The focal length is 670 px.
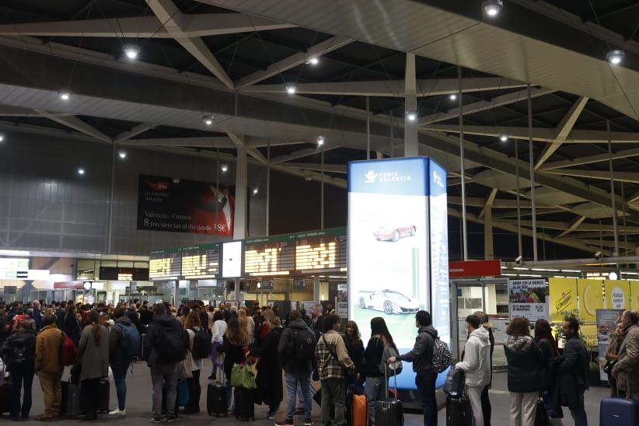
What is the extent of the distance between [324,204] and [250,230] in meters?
4.63

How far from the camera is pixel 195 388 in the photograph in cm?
1014

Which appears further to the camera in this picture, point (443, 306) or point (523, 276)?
point (523, 276)

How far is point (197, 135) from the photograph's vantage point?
2737 centimetres

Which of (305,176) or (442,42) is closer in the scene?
(442,42)

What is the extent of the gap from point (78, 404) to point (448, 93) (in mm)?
12355

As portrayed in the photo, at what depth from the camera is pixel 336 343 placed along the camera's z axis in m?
8.40

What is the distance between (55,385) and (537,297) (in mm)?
8793

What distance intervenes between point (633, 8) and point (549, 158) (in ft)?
42.5

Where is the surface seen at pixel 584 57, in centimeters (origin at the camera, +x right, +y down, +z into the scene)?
(524, -306, 1310)

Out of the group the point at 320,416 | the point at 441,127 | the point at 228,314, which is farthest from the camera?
the point at 441,127

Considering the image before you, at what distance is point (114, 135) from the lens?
1104 inches

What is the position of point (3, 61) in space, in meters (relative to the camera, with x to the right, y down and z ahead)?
(-7.71, -3.71, 16.06)

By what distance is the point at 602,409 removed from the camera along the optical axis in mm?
7120

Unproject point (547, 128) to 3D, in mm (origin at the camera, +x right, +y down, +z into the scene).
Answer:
(7167, -2658, 20921)

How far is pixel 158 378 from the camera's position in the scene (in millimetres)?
9372

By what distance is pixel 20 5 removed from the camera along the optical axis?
1477cm

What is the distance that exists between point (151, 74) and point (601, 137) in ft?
44.2

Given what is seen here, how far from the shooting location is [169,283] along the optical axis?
89.1ft

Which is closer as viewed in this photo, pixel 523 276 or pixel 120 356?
pixel 120 356

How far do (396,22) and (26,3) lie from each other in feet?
28.3

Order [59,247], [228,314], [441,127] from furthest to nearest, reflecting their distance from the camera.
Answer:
[59,247], [441,127], [228,314]

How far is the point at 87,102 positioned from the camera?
17659 millimetres
